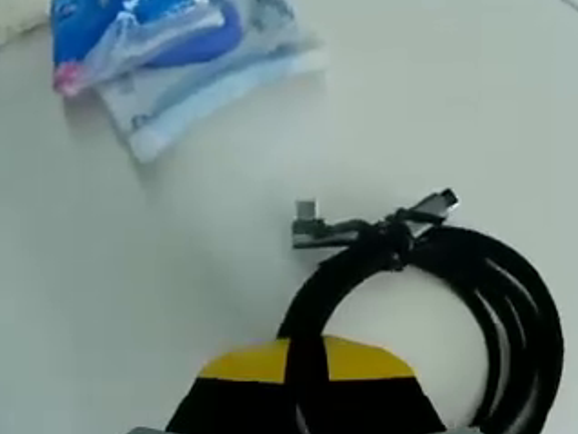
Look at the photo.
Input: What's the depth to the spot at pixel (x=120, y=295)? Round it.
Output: Approximately 0.16 m
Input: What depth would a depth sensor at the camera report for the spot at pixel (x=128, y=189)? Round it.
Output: Approximately 0.18 m
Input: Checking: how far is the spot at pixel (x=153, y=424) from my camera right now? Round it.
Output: Approximately 0.13 m
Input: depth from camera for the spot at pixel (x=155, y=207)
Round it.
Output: Approximately 0.17 m
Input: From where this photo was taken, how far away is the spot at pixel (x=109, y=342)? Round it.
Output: Approximately 0.15 m
